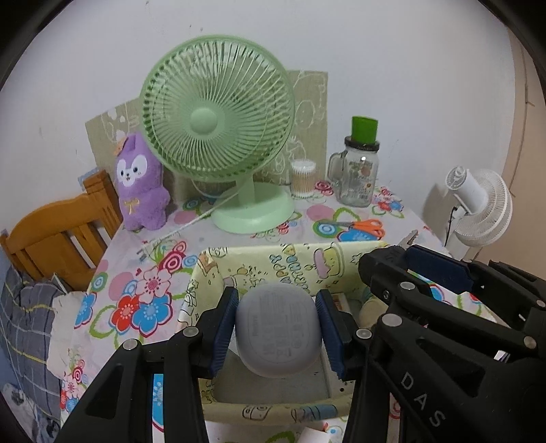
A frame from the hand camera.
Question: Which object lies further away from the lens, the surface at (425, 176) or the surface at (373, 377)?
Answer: the surface at (425, 176)

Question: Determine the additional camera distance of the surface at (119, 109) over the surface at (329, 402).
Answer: approximately 21.3 cm

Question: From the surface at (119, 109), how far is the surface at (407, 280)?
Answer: approximately 57.5 cm

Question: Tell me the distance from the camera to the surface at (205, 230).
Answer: approximately 39.6 cm

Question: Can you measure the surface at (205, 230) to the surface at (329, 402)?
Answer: approximately 36.3 cm

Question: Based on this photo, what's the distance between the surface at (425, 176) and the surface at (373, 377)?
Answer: approximately 75.6 cm

